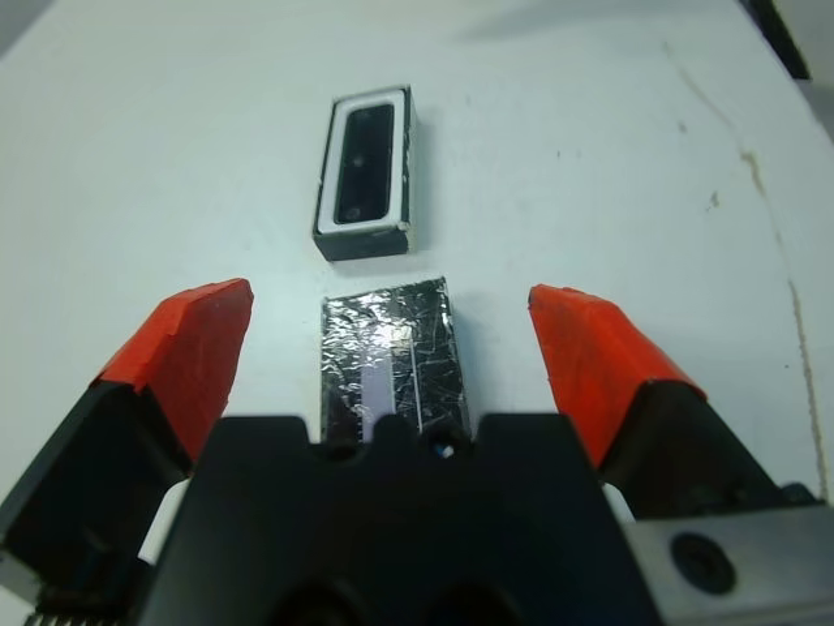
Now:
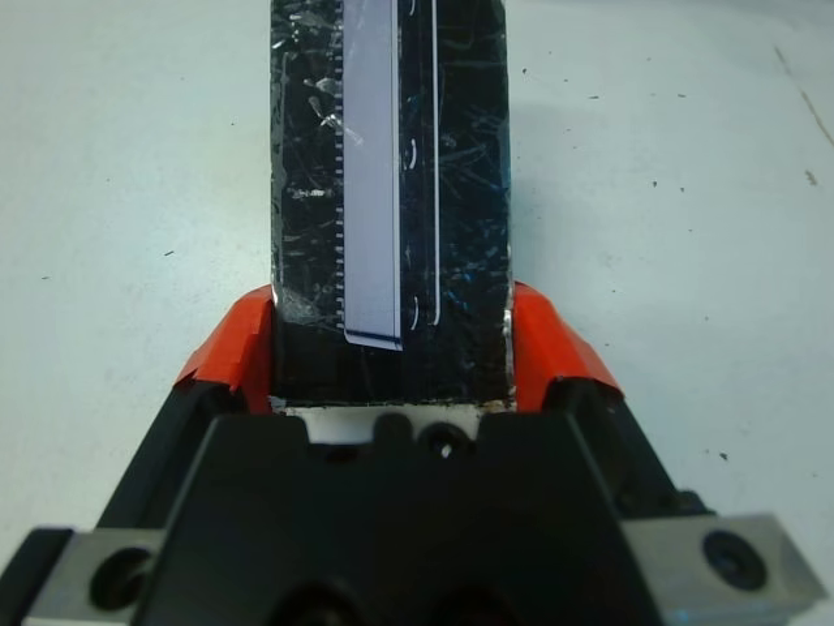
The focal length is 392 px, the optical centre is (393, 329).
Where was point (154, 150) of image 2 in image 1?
[234, 185]
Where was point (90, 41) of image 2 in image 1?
[188, 125]
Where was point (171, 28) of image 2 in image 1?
[238, 109]
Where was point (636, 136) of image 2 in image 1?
[551, 123]
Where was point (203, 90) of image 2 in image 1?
[262, 145]
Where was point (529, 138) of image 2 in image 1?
[474, 138]
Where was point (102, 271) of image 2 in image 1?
[208, 259]
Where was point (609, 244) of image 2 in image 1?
[529, 195]
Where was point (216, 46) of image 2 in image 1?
[268, 116]
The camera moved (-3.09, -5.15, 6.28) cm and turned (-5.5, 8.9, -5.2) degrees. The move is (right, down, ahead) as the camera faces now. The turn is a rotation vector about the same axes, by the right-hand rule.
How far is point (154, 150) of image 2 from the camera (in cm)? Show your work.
In image 1: (234, 185)
Lens distortion: small
Without the rotation = (234, 185) rotated by (5.5, -8.9, 5.2) degrees = (166, 108)
Disparity in y = 108 - 150 = -42 px
Pixels from centre = 108 - 329 = -221 px
Depth = (focal length × move down - pixels from centre × move ahead) / disparity = (392 × (-5.15) - (-221) × 6.28) / (-42) = (-2018.8 - (-1387.88)) / (-42) = -630.92 / (-42) = 15.0 cm
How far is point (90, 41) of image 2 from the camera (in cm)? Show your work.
In image 1: (188, 125)
Lens distortion: too large to triangulate
Depth ≈ 18.4 cm
